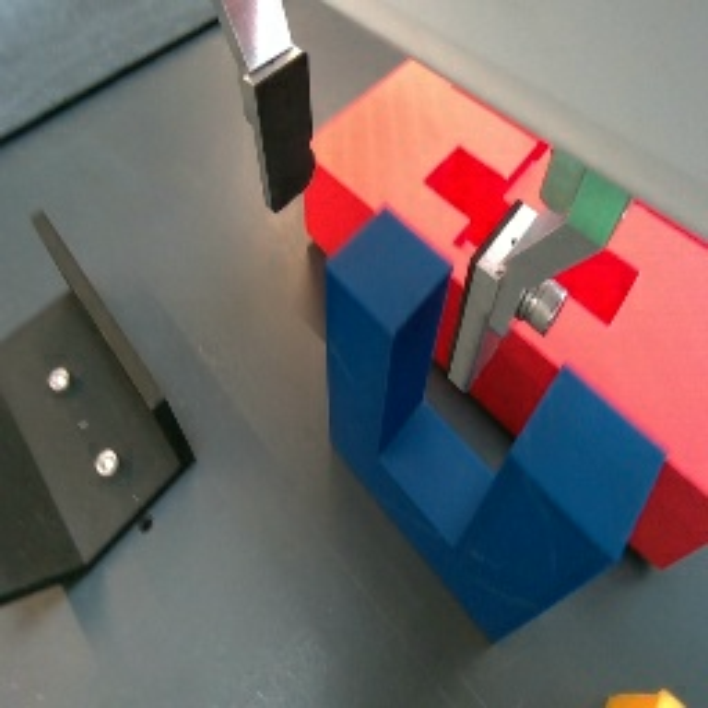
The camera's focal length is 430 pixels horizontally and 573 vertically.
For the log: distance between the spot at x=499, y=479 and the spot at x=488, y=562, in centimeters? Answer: 4.1
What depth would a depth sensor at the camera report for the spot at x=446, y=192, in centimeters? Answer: 25.3
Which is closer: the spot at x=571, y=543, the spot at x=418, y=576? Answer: spot at x=571, y=543
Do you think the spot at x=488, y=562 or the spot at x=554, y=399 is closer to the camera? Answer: spot at x=554, y=399
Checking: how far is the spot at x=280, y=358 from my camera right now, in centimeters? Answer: 24.3
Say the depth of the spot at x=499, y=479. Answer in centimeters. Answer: 12.0
